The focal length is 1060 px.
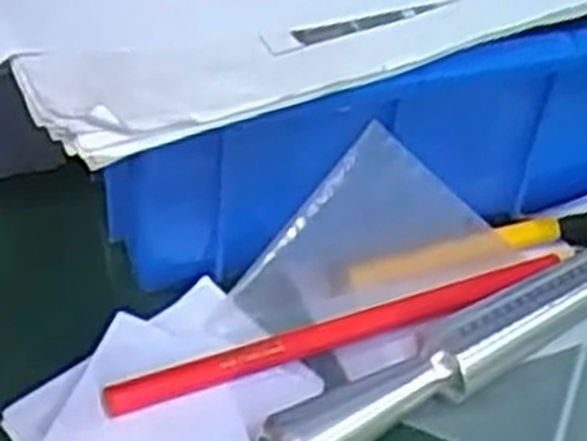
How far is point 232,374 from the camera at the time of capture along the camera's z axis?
0.321m

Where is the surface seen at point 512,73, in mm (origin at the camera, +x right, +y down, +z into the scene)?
(66, -44, 317)

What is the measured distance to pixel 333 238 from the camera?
33.5 centimetres

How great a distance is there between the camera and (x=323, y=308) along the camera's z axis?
0.349m

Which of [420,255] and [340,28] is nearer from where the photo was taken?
[340,28]

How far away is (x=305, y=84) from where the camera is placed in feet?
0.950

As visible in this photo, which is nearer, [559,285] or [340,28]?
[340,28]

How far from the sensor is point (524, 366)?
0.335 m

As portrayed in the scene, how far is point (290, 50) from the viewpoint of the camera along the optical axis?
11.77 inches

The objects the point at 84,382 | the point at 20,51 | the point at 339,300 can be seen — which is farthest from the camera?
the point at 339,300

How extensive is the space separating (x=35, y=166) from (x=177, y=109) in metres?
0.125

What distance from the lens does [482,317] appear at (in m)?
0.323

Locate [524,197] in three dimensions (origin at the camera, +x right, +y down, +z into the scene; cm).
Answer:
(8.1, -0.8, 37.2)

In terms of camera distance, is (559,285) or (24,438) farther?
(559,285)

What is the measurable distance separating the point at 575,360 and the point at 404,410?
0.065 meters

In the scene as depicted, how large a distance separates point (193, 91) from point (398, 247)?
0.330 ft

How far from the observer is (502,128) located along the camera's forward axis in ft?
1.112

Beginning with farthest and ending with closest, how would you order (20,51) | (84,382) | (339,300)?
(339,300) → (84,382) → (20,51)

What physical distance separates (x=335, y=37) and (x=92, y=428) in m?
0.131

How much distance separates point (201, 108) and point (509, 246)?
14.0 centimetres

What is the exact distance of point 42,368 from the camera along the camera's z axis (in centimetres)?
31.9

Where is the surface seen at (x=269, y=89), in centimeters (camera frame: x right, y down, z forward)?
(-0.7, -3.5, 28.7)

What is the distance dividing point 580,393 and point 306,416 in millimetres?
91
